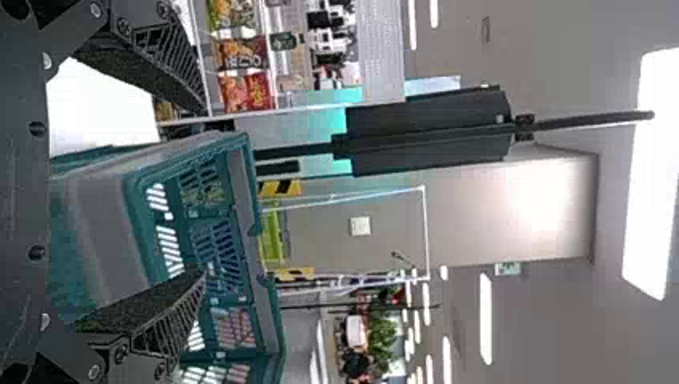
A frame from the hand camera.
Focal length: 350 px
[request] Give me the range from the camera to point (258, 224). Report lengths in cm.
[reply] about 59 cm
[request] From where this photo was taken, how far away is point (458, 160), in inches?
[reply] about 62 in
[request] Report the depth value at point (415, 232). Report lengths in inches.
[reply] about 92 in
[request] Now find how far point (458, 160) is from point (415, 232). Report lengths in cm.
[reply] about 87 cm
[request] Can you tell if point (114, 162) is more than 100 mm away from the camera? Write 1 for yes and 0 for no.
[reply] 1
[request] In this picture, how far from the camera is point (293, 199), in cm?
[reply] about 233 cm
